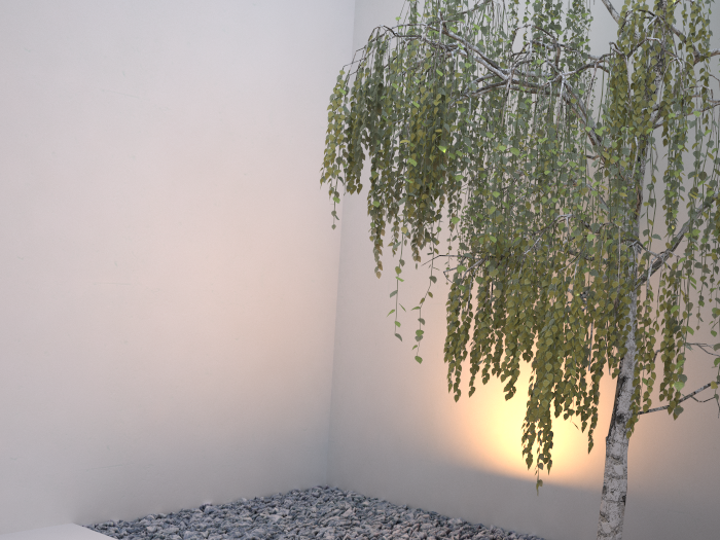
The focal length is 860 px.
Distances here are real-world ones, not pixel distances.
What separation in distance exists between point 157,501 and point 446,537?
58.4 inches

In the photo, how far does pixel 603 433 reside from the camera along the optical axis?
13.0 feet

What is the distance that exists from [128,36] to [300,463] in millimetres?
2409

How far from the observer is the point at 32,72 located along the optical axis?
433 cm

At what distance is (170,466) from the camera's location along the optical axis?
4.75 metres

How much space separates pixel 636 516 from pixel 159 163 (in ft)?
9.51

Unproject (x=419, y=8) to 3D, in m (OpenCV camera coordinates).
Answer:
(0.32, -1.44, 5.10)

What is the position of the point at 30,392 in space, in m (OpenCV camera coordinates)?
(-1.40, 0.56, 4.31)

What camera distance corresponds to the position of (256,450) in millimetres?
5090

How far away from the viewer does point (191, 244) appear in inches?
190

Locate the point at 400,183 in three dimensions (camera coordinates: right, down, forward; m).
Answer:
(0.14, -0.30, 3.13)

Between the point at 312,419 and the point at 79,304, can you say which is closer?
the point at 79,304

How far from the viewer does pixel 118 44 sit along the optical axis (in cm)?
457

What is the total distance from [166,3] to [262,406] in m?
2.09

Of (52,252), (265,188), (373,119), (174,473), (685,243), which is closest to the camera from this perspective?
(373,119)

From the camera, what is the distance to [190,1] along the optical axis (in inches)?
189

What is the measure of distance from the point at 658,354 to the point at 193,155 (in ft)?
8.39

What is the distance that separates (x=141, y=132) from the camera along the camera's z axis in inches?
183

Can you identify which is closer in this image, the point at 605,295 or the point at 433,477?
the point at 605,295

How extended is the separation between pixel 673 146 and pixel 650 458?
74.0 inches

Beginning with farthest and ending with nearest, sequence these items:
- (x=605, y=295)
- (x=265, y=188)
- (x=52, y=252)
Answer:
(x=265, y=188) → (x=52, y=252) → (x=605, y=295)

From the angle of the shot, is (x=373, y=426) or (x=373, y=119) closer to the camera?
(x=373, y=119)

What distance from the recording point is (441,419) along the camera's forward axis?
4755 mm
